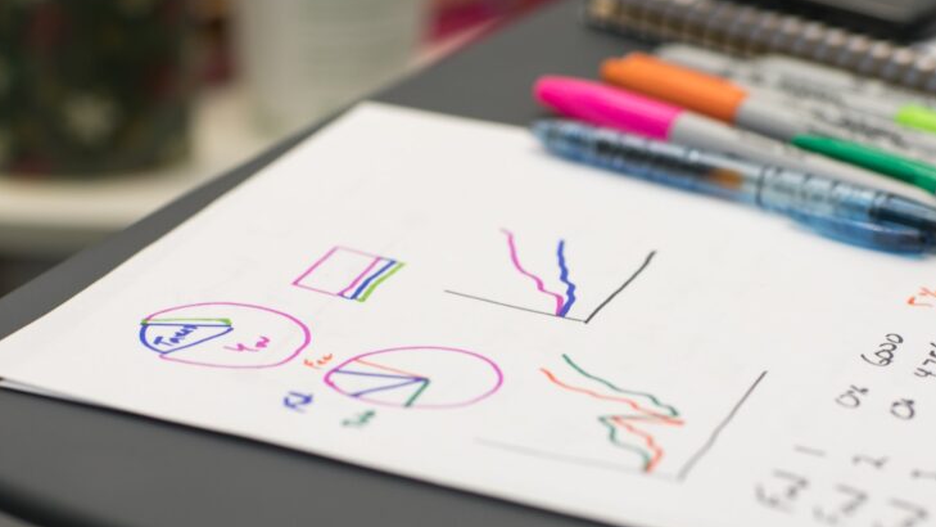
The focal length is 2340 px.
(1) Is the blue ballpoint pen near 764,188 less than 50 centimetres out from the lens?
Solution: No
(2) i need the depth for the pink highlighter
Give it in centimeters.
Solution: The pink highlighter sits about 70.6 centimetres away.
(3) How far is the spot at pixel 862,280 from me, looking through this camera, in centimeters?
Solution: About 64.8 centimetres.
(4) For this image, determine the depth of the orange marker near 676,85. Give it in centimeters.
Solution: 73.2 centimetres.
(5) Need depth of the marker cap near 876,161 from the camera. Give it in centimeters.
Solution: Roughly 68.8 centimetres.
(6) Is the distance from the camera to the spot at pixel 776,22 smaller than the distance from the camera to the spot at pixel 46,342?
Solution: No
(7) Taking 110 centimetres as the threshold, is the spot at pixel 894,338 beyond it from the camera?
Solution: No
